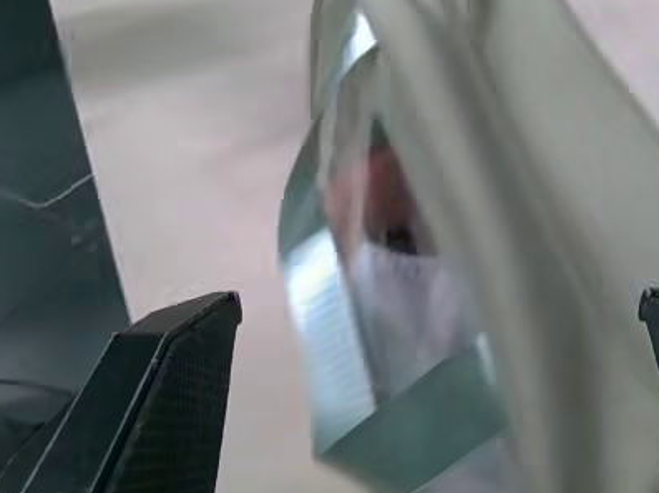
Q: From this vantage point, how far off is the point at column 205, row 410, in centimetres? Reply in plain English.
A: The distance between the lens and the point at column 205, row 410 is 8.5 centimetres.
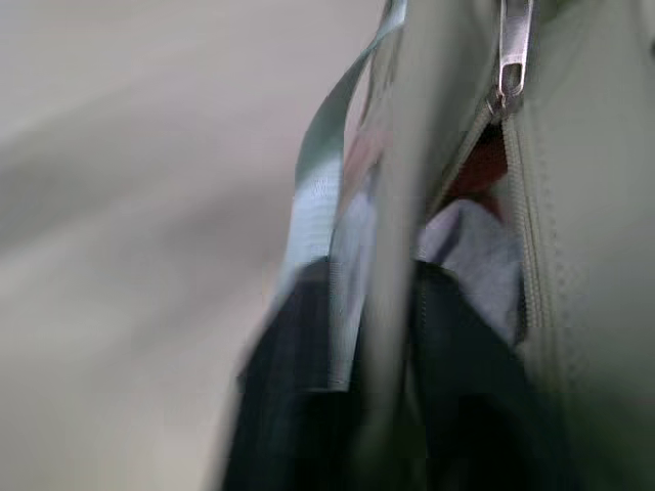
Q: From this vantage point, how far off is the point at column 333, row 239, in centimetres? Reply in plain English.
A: The distance between the lens and the point at column 333, row 239 is 9.7 centimetres.
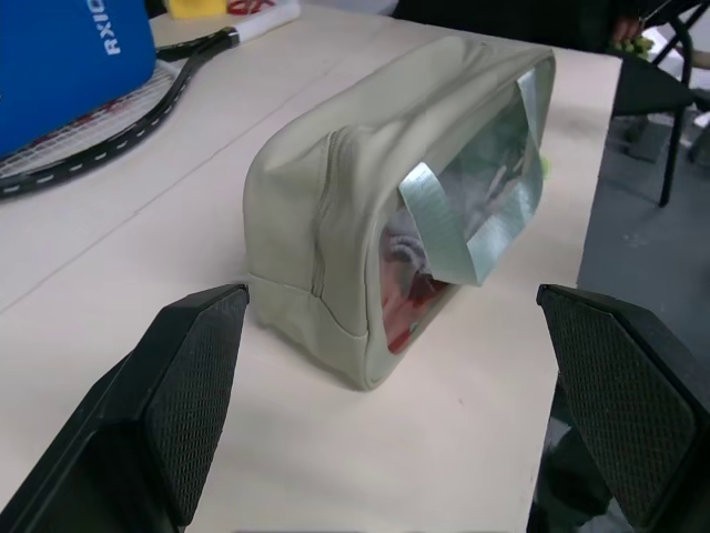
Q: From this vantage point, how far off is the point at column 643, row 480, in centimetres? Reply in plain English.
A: The distance between the lens and the point at column 643, row 480 is 6.7 centimetres.
